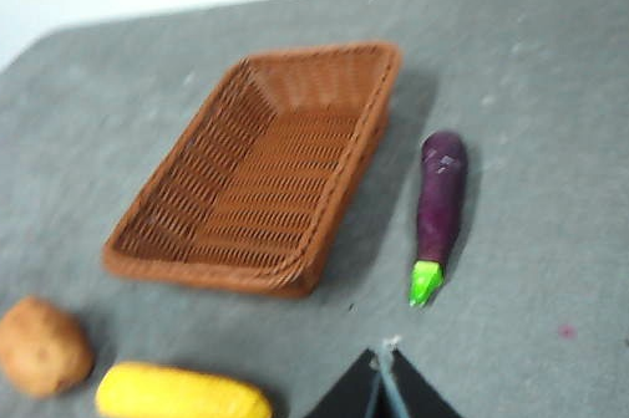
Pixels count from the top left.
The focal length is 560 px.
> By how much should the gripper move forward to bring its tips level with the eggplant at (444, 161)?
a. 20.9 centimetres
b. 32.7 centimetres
b
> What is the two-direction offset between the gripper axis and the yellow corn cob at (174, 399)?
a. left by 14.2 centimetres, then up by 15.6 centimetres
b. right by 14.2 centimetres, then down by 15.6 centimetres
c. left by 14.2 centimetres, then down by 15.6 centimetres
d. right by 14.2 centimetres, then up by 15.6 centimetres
c
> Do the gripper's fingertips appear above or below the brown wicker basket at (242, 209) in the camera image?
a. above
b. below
b
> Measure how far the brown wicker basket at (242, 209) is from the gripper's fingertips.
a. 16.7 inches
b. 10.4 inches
a
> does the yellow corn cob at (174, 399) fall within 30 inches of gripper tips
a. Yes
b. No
a
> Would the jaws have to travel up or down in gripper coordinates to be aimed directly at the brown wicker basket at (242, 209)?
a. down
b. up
a
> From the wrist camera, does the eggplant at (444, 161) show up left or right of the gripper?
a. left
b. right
b
